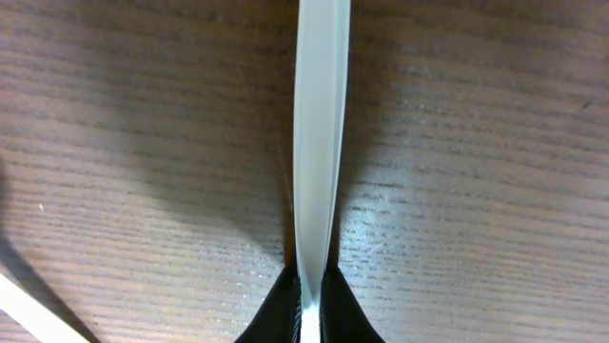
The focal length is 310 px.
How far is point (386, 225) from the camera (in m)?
0.084
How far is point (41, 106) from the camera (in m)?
0.064
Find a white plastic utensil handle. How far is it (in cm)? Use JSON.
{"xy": [322, 50], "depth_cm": 5.7}
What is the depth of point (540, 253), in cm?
9.1
